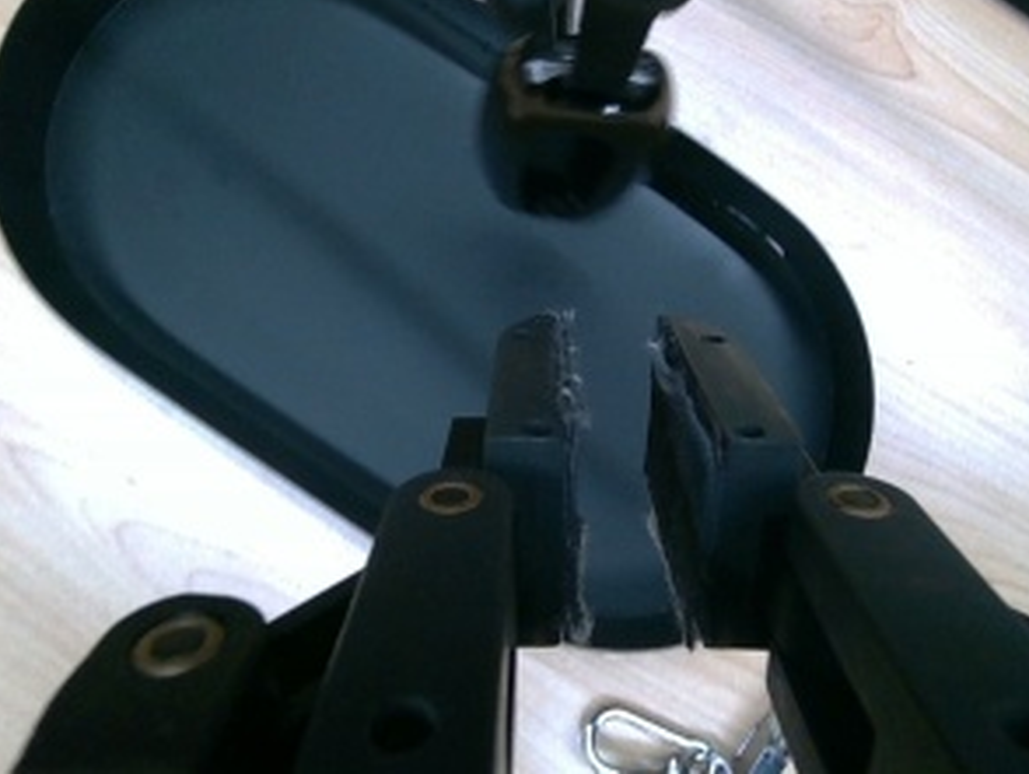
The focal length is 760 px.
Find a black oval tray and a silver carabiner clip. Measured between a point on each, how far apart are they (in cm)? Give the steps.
Black oval tray: pixel (264, 232), depth ≈ 25.8 cm
Silver carabiner clip: pixel (607, 719), depth ≈ 25.6 cm
Offset across the image ≈ 20.1 cm
Depth offset = 25.8 - 25.6 = 0.2 cm
Straight-line distance = sqrt(offset across the image^2 + depth offset^2) = sqrt(20.1^2 + 0.2^2) = 20.1 cm
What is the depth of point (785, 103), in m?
0.267
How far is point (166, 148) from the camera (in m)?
0.259
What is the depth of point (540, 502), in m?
0.078
